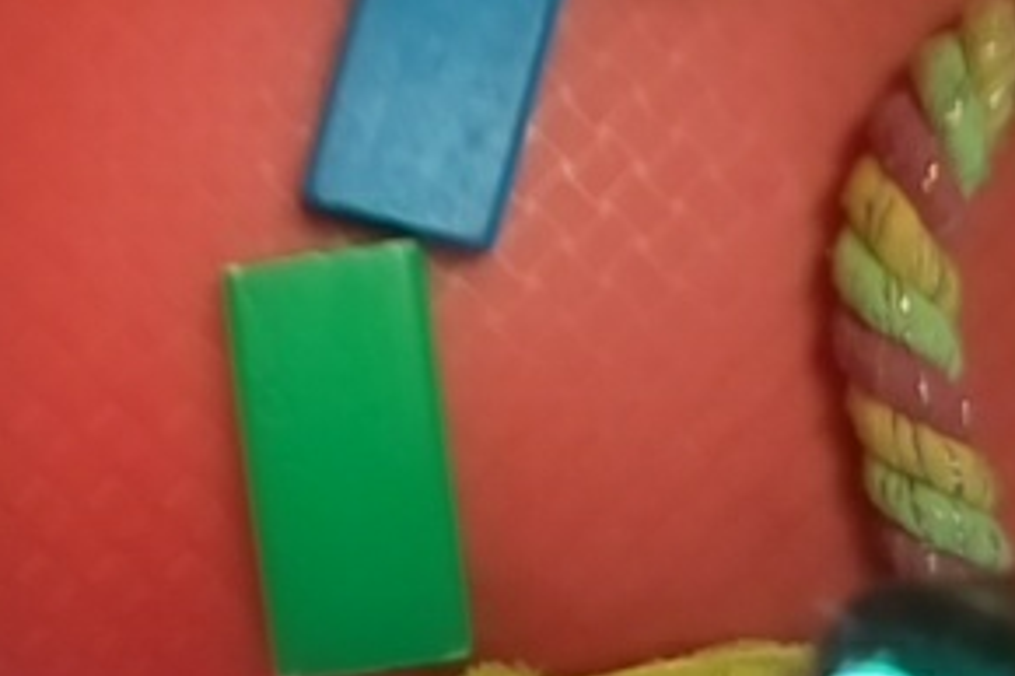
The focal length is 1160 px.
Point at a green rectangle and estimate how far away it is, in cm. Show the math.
Pixel: (348, 464)
Edge pixels: (320, 255), (374, 675)
Span in pixels = √((374 − 320)² + (675 − 255)²) = 423 px
True span ≈ 5.9 cm
Depth = focal length × true span ÷ span in pixels = 1160 × 5.9 ÷ 423 = 16.2 cm
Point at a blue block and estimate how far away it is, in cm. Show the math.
Pixel: (453, 26)
Edge pixels: (350, 2), (546, 56)
Span in pixels = √((546 − 350)² + (56 − 2)²) = 203 px
True span ≈ 2.8 cm
Depth = focal length × true span ÷ span in pixels = 1160 × 2.8 ÷ 203 = 16.0 cm
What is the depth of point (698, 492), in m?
0.178
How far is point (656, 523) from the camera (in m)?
0.177
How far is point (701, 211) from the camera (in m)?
0.177
